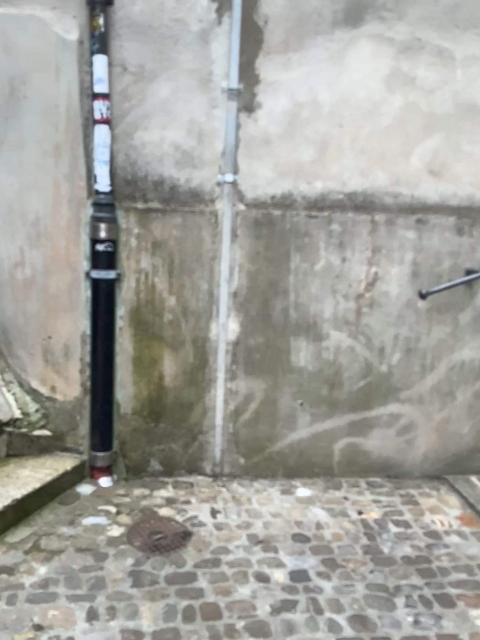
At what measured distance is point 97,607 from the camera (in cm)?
211

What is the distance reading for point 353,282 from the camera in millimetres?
3058

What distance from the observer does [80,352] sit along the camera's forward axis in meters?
2.87

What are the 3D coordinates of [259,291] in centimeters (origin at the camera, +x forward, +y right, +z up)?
(299, 9, 13)

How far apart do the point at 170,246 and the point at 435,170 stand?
131 centimetres

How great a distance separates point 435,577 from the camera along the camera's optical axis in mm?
2437

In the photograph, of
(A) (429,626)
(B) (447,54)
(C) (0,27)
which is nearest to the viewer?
(A) (429,626)

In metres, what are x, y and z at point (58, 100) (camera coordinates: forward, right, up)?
(2.76, -0.78, 0.95)

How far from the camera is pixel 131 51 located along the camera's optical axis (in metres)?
2.82

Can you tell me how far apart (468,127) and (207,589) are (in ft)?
7.80

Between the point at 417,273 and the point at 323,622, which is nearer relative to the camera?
the point at 323,622

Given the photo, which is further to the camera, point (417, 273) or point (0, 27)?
point (417, 273)

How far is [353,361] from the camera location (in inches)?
123

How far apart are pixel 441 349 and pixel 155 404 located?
1421mm

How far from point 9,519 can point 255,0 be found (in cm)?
244

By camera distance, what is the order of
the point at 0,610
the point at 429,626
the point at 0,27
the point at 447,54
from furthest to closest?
the point at 447,54
the point at 0,27
the point at 429,626
the point at 0,610

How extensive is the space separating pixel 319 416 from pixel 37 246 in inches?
61.0

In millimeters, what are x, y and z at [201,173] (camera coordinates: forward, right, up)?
(2901, -175, 662)

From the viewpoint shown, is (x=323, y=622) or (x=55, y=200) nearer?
(x=323, y=622)

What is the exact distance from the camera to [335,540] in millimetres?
2623

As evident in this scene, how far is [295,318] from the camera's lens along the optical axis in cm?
304

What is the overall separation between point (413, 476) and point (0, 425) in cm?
202

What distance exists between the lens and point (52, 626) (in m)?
2.01
